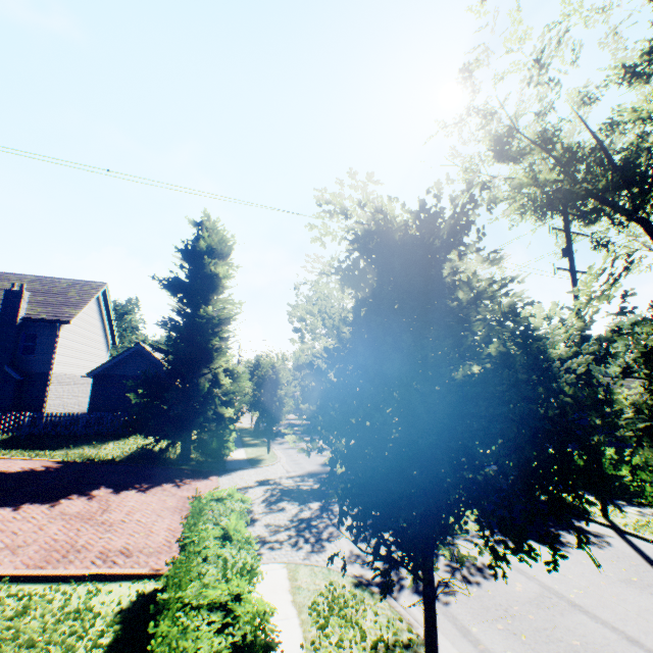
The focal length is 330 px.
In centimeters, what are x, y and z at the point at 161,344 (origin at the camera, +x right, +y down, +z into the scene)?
(-872, 95, 1728)

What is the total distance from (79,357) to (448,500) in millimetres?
29137

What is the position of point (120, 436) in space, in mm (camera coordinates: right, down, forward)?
(-11984, 6393, 19031)

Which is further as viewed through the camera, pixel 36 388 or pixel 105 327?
pixel 105 327

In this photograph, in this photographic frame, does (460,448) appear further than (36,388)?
No

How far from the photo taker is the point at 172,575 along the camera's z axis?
4.53 m

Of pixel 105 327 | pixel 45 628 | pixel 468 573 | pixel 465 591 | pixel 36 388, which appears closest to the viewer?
pixel 45 628

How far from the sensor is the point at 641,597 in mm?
6977

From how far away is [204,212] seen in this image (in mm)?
20203

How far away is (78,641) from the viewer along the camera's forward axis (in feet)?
16.7

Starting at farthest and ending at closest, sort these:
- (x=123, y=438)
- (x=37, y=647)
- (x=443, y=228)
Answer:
(x=123, y=438), (x=37, y=647), (x=443, y=228)

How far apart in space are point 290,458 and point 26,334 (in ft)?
63.2

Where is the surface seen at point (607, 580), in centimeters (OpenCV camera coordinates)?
(656, 592, 762)

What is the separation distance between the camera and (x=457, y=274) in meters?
4.53

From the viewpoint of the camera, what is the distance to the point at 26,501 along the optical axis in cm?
1003

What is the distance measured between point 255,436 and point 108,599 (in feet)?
78.4

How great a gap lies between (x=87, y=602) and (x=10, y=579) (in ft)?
5.75

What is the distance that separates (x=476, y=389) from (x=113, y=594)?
8.07 meters

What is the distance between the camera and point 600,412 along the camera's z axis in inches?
134

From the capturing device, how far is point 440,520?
385 cm

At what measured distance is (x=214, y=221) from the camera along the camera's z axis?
19.8m

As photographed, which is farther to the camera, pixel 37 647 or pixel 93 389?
pixel 93 389

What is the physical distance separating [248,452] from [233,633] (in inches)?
783
